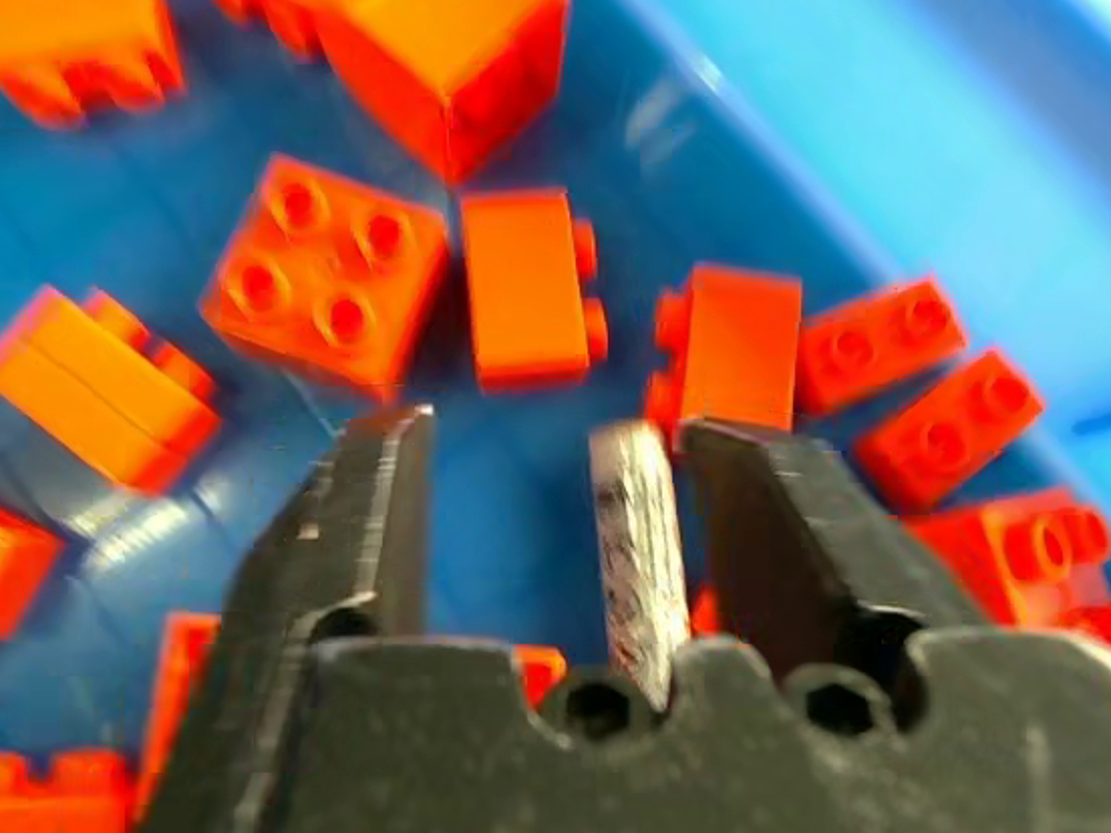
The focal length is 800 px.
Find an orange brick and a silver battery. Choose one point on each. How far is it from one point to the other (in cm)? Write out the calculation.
Orange brick: at (540, 332), depth ≈ 13.2 cm
Silver battery: at (643, 574), depth ≈ 12.4 cm
Offset across the image ≈ 4.2 cm
Depth offset = 13.2 − 12.4 = 0.8 cm
Straight-line distance = √(offset across the image² + depth offset²) = √(4.2² + 0.8²) = 4.3 cm
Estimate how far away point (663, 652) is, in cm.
12.1
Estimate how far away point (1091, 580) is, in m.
0.12
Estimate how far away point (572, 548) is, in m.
0.14
